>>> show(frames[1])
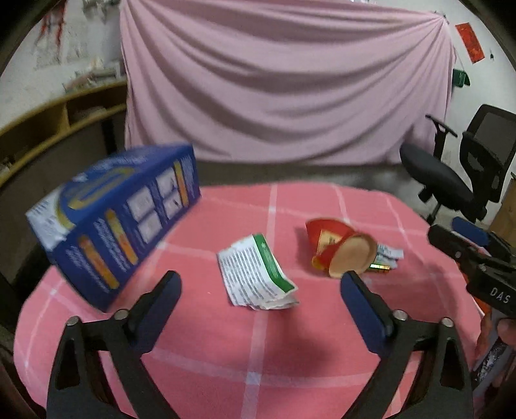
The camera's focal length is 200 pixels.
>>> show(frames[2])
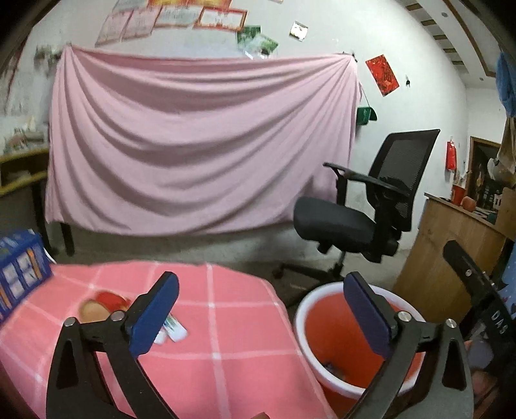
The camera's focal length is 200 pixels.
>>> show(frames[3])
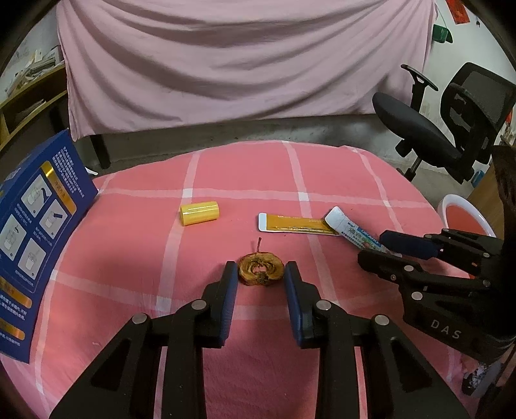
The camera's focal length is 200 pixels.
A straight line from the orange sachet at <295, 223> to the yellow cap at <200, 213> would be 75 mm long.
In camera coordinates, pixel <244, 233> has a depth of 145 mm.
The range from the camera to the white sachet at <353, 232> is 156 mm.
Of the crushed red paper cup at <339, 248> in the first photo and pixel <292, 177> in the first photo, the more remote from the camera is pixel <292, 177> in the first photo.
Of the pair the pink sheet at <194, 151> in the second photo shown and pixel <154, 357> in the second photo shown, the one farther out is the pink sheet at <194, 151> in the second photo shown.
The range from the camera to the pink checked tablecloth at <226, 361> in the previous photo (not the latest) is 181 mm.
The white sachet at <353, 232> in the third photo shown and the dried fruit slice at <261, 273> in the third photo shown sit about 90 mm from each other.
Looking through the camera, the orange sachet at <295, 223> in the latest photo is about 157 mm away.
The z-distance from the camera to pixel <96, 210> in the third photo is 138 mm.
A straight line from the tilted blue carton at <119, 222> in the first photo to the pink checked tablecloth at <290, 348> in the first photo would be 153 mm long.
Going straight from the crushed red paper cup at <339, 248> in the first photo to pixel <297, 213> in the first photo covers 107 mm.
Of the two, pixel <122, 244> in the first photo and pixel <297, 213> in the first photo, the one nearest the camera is pixel <122, 244> in the first photo.
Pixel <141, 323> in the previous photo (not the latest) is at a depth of 63 mm.
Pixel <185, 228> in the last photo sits 142 mm from the camera.
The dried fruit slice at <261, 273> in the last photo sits 120 mm from the camera.
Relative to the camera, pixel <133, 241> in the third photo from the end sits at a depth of 140 mm.
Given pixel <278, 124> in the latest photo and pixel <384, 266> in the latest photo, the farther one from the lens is pixel <278, 124> in the latest photo.
